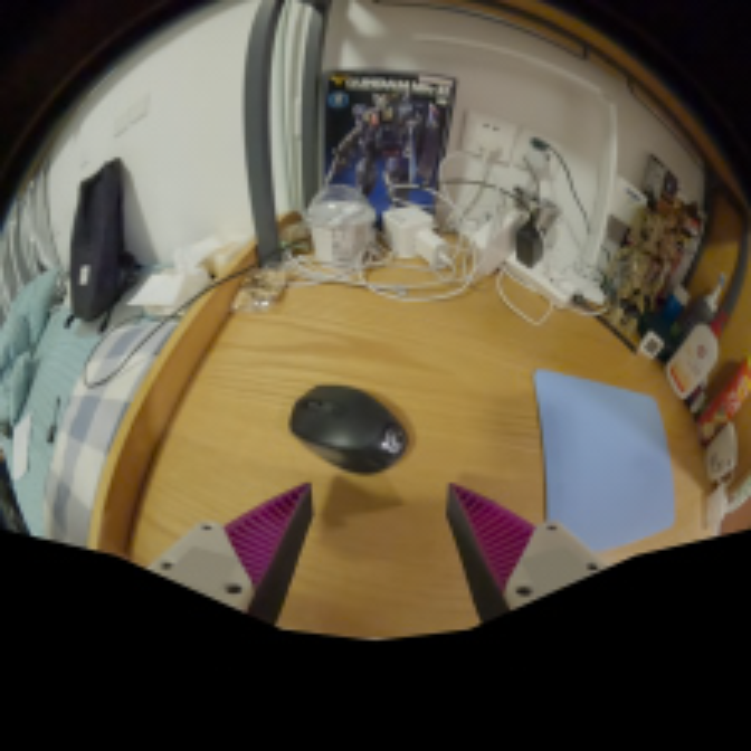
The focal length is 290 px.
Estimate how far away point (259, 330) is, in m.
0.32
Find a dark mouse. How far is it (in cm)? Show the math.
Position in the image: (347, 427)
Edge pixels: (312, 392), (388, 468)
Size in pixels = sqrt((388 - 312)^2 + (468 - 392)^2) = 107 px
Actual size: about 8.8 cm
Depth = focal length * actual size / size in pixels = 290 * 8.8 / 107 = 23.9 cm
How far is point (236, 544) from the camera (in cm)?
8.9
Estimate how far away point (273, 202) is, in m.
0.31
